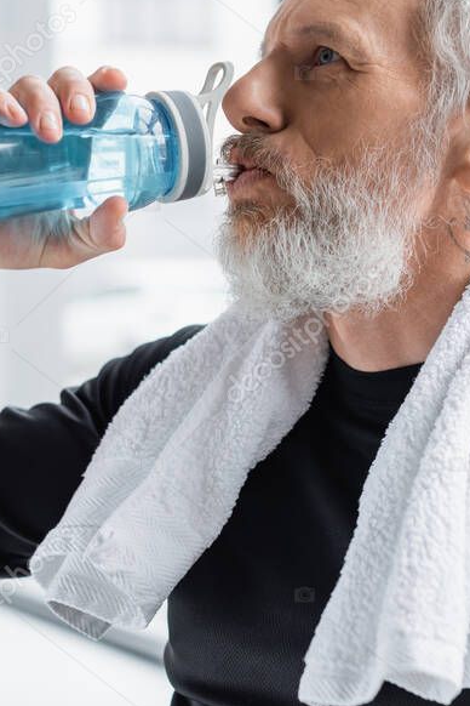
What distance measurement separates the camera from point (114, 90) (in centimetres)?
90

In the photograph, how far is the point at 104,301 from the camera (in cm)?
209

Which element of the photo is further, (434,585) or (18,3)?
(18,3)

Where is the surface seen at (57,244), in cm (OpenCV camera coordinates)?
(-14, -8, 91)

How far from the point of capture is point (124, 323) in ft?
6.83

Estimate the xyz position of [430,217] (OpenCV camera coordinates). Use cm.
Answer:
(16, -11, 95)

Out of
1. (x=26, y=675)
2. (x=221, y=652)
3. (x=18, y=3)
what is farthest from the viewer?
(x=18, y=3)

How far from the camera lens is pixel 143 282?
2.02m

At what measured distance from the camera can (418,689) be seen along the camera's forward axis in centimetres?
70

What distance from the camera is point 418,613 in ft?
2.31

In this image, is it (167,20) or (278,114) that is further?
(167,20)

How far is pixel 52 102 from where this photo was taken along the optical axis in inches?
32.3

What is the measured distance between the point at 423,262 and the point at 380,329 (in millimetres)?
65

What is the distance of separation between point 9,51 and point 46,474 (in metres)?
1.27

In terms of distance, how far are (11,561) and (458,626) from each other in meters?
0.54

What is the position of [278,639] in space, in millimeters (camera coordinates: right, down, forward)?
(32, 214, 850)

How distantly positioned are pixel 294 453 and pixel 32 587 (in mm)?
1254

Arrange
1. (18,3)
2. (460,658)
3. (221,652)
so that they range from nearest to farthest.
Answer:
1. (460,658)
2. (221,652)
3. (18,3)

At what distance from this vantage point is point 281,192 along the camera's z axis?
0.92 m

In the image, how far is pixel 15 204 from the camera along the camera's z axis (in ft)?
2.82

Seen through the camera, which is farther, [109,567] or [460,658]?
[109,567]

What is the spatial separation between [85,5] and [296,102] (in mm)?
1179

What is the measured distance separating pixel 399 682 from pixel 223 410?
33 cm
